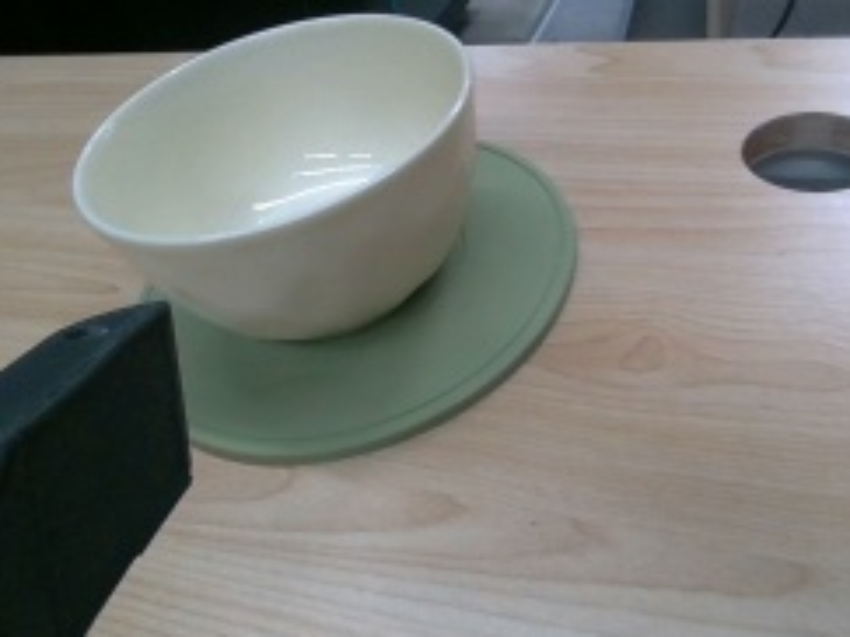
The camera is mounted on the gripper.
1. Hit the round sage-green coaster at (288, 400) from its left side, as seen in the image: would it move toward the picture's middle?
yes
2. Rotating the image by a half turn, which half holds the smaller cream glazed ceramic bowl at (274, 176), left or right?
right
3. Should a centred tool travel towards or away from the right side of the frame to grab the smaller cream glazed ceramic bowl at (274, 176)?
away from
